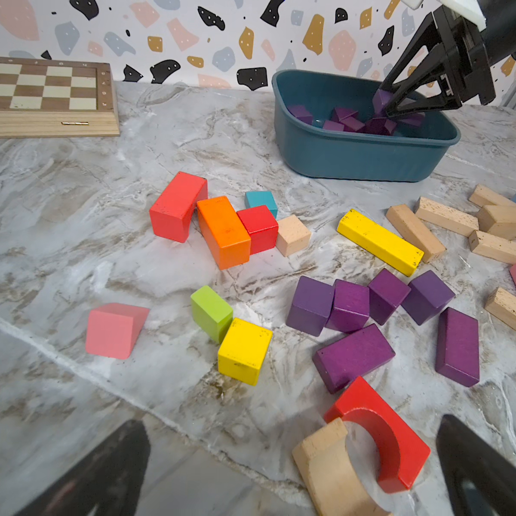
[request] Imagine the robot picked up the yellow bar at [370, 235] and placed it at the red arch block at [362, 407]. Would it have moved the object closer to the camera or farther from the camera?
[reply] closer
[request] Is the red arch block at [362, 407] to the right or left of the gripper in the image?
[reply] right
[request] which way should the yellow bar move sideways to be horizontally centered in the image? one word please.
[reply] left
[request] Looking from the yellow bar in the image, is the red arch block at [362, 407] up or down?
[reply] down
